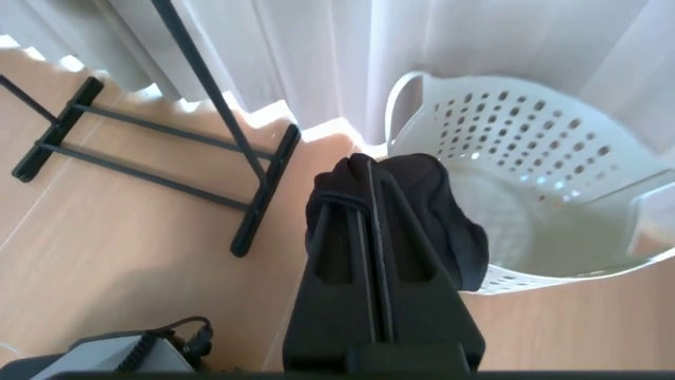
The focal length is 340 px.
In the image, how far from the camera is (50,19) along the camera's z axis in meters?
1.00

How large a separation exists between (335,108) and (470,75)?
15.82 inches

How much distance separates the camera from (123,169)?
3.382 ft

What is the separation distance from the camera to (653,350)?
716 millimetres

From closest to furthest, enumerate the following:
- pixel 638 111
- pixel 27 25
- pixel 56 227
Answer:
1. pixel 638 111
2. pixel 56 227
3. pixel 27 25

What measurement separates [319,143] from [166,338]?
0.63m

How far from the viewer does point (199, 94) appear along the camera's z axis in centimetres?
105.7

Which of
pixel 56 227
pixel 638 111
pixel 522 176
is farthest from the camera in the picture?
pixel 56 227

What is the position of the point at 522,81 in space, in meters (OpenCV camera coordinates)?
(0.357, -0.205, 0.654)

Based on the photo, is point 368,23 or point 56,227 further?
point 56,227

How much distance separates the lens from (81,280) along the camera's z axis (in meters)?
0.89

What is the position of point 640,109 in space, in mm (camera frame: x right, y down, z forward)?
(522, -137, 584)

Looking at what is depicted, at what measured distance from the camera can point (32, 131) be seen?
3.762 feet

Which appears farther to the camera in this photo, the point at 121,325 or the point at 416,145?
the point at 121,325

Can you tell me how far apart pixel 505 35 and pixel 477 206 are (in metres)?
0.43

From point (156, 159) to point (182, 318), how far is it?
0.48m

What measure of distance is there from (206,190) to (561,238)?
884 millimetres

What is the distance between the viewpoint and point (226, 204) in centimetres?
94.5

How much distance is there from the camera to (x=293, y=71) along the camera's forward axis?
80.4 cm

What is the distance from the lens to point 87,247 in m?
0.94

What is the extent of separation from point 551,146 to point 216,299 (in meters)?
0.84

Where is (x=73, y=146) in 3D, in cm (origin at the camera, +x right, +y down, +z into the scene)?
(-84.5, -13.8, 109.9)

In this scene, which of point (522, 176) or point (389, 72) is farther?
point (522, 176)
